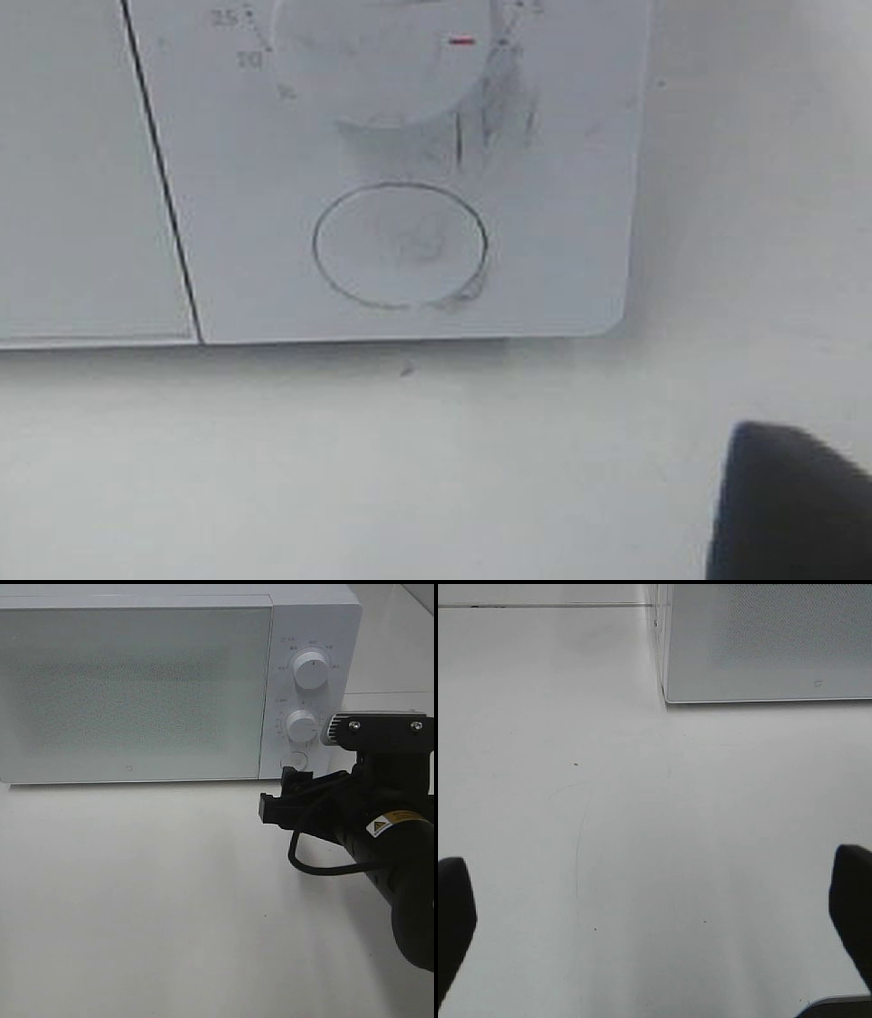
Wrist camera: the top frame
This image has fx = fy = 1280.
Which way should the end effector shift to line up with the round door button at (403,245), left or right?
right

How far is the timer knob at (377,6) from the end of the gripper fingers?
about 104 mm

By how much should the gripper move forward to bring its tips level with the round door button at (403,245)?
about 137 mm

